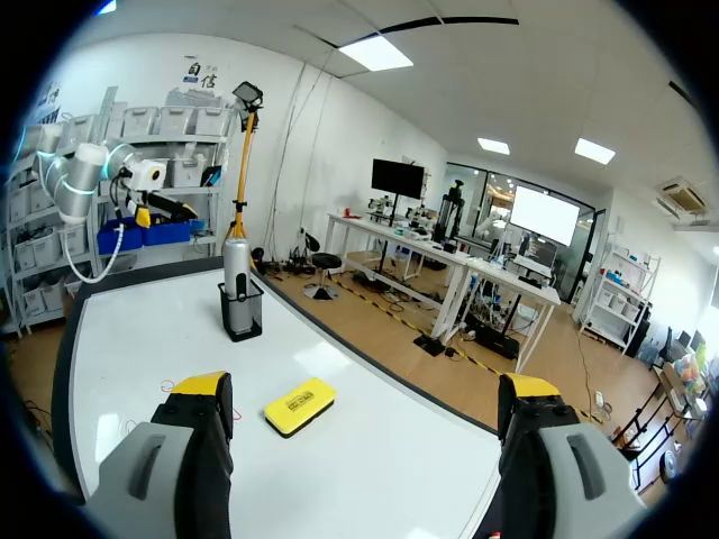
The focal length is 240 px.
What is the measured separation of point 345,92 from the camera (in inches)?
100.14

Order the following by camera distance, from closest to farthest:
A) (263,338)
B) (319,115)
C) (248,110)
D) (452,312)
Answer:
1. (263,338)
2. (248,110)
3. (452,312)
4. (319,115)

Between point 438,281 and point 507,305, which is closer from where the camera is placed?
point 507,305

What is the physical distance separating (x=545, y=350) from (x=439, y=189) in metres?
4.729

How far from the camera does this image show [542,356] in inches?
75.42

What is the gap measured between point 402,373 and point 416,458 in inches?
53.08

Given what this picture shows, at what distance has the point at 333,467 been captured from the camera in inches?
8.85

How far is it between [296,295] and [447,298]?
1405 mm

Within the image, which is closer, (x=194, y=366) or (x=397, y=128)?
(x=194, y=366)

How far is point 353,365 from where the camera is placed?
1.399ft

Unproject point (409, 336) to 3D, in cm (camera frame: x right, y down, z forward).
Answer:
(38.0, 53.0, 197.7)

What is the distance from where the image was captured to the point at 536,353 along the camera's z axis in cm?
197.8

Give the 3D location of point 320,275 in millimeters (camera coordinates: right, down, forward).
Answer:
(-475, 8, 2488)

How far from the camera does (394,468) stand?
23.5 cm

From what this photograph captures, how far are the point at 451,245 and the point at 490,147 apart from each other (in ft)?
11.339

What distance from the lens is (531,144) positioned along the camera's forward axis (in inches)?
108.91

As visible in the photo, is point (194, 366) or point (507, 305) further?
point (507, 305)

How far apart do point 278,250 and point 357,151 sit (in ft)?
6.094

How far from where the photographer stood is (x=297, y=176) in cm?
262.0

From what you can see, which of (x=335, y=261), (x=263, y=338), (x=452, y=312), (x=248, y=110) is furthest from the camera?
(x=335, y=261)

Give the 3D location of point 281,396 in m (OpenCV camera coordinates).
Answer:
(-0.131, 0.191, 0.319)

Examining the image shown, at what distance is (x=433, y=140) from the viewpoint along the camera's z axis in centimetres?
461.3

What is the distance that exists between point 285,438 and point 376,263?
3.351m
